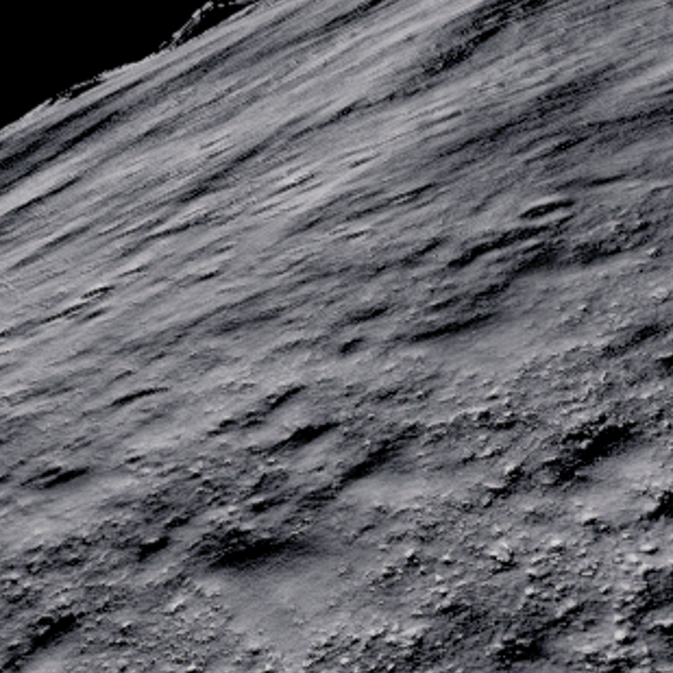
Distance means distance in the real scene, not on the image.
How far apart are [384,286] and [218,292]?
4.09m

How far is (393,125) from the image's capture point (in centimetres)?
2010

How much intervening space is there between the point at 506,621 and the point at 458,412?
2.84 meters

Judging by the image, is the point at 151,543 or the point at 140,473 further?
the point at 140,473

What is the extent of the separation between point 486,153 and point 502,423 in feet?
29.2

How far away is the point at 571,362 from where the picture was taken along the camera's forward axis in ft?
26.5

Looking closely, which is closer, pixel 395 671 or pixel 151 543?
pixel 395 671

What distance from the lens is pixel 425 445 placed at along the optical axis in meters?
7.62

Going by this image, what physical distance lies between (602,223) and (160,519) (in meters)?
7.34

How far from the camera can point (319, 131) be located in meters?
23.3

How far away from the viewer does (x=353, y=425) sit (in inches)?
330

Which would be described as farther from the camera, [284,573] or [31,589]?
[31,589]

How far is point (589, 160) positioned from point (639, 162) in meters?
0.96

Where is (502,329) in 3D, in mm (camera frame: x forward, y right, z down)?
(9103, 1992, -41)

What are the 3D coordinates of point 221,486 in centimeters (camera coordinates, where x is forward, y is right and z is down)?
(815, -142, 182)

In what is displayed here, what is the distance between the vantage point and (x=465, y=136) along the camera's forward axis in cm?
1658

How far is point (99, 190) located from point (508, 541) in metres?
32.2

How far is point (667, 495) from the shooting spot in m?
6.06

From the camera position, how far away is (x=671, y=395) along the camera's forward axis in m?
7.11

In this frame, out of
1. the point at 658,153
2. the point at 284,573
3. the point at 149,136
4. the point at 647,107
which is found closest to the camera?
the point at 284,573

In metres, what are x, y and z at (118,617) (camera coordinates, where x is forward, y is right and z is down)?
(6.75, -2.26, 2.91)

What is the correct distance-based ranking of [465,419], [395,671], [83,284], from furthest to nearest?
[83,284] > [465,419] > [395,671]

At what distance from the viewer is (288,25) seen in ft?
188
